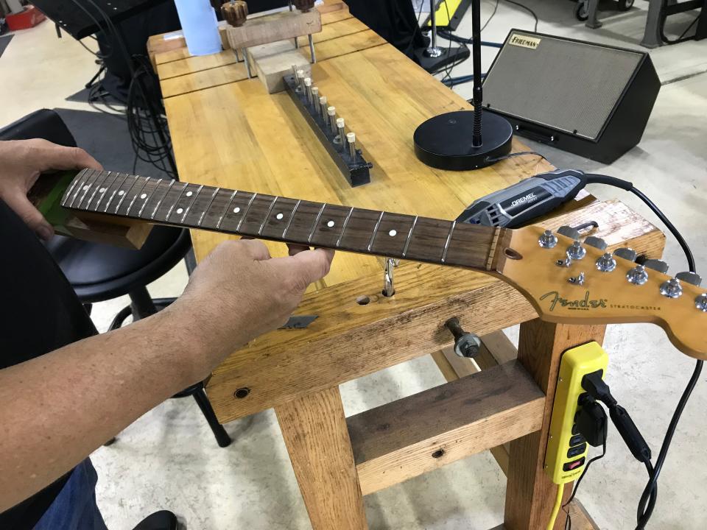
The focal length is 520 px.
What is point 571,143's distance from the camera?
2129 millimetres

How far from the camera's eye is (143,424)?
155cm

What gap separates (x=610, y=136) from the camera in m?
2.05

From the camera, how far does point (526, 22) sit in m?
3.55

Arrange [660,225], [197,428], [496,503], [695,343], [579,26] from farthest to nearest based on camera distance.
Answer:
[579,26] → [660,225] → [197,428] → [496,503] → [695,343]

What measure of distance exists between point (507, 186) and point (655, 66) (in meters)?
2.49

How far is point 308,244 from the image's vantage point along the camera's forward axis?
2.16ft

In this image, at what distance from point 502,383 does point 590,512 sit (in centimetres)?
61

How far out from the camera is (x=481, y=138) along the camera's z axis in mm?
916

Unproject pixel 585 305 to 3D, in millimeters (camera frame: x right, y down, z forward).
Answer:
(234, 41, 525)

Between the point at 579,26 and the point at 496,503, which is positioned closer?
the point at 496,503

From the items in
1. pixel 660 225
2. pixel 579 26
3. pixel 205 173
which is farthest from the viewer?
pixel 579 26

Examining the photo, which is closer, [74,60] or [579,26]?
[579,26]

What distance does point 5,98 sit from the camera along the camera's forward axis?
12.1ft

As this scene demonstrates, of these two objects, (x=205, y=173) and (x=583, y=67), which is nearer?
(x=205, y=173)

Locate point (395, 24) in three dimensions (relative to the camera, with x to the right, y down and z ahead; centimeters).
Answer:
(24, -136, 295)

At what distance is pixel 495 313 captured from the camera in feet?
2.28

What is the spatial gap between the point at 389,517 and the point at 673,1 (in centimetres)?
334

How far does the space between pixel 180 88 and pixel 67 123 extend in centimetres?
220

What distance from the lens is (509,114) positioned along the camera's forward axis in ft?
7.43

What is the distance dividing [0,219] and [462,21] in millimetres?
3598

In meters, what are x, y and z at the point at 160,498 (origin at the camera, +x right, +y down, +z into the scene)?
(-0.51, 0.61, 1.36)

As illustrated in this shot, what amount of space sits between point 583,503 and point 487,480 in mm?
220
